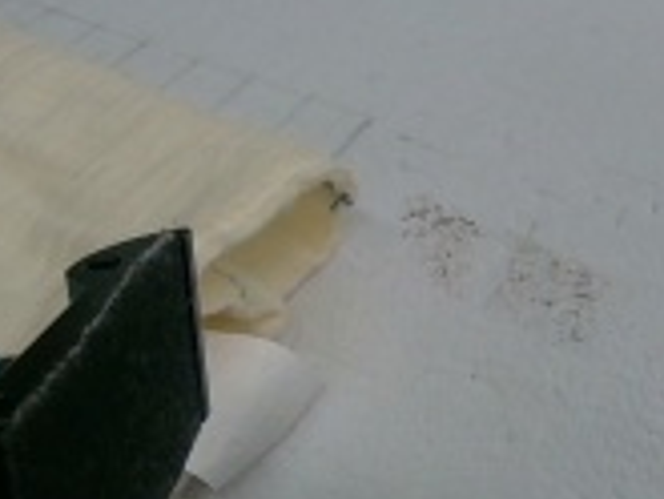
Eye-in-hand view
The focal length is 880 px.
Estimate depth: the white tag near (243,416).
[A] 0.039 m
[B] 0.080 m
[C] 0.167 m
C
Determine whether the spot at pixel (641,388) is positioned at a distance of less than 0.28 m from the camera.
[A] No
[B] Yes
B
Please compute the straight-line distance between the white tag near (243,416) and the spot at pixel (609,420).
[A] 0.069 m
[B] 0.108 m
A
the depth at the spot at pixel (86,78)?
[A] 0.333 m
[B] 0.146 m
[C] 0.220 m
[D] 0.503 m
C
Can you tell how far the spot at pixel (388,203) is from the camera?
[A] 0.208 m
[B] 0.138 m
A
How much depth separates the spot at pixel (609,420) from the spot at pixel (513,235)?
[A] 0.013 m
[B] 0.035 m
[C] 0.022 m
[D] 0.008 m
B
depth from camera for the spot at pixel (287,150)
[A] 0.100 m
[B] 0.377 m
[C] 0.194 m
C
